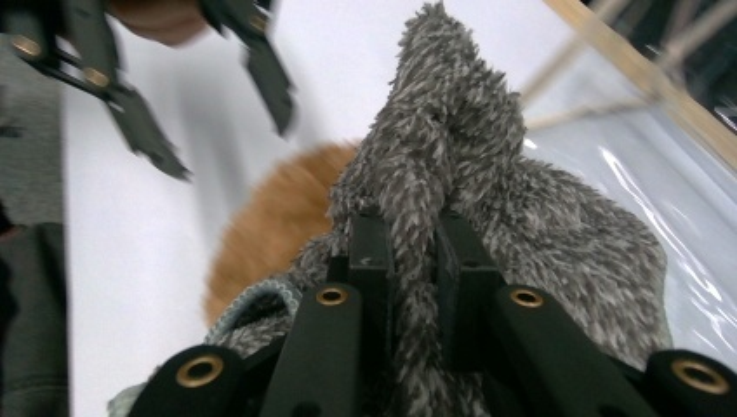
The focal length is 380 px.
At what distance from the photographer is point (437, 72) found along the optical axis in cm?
9.6

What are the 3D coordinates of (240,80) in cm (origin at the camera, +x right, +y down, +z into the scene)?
(-10.9, -10.9, 32.3)

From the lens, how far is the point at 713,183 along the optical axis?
0.321 meters

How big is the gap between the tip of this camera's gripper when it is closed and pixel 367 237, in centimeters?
3.1

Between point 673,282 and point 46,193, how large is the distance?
4.220 ft

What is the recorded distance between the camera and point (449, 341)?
75 mm

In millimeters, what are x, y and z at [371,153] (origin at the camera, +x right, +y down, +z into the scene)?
(1, -14, 97)

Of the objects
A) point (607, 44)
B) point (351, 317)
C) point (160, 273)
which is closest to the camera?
point (351, 317)

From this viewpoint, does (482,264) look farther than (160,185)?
No

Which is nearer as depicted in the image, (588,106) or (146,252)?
(146,252)

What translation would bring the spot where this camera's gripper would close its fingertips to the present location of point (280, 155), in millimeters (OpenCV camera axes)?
(-75, -46, 172)

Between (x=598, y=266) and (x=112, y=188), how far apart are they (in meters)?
0.282

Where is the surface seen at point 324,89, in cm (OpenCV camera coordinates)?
(-3.8, -10.4, 33.0)

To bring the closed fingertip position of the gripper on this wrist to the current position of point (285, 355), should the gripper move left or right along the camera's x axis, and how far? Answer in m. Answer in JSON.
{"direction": "left", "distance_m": 0.021}

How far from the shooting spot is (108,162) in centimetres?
26.4

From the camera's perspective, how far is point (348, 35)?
37.6 cm

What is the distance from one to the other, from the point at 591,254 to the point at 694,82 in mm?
338

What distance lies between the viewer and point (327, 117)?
1.022 ft

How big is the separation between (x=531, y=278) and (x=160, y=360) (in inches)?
7.77

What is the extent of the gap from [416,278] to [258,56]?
5.10 inches

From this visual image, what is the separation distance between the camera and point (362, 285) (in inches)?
2.86

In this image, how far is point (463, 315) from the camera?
2.87 inches

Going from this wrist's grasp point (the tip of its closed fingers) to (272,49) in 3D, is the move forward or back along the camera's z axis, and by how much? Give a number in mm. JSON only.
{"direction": "forward", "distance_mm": 56}

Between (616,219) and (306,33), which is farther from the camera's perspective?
(306,33)

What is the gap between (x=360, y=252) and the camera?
0.077 meters

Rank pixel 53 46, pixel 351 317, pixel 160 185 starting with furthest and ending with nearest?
1. pixel 160 185
2. pixel 53 46
3. pixel 351 317
